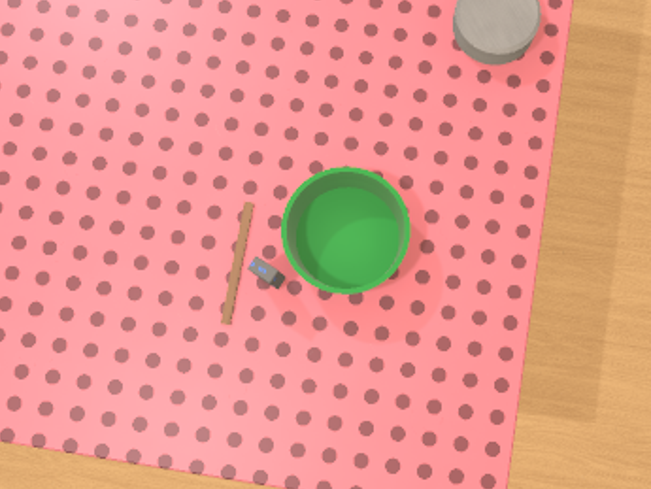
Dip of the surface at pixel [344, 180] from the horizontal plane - 81°
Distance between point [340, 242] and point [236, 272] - 4.1 inches
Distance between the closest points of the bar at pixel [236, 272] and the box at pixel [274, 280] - 0.6 inches
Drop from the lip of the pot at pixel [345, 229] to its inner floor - 1.7 inches
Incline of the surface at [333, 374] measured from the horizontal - 0°
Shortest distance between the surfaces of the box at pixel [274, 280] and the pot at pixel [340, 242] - 0.5 inches
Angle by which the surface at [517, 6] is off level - 0°
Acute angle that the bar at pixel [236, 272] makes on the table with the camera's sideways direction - 80°
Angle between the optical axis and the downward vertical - 10°
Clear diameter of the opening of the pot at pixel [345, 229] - 4.3 inches
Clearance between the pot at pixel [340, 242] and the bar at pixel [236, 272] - 1.7 inches
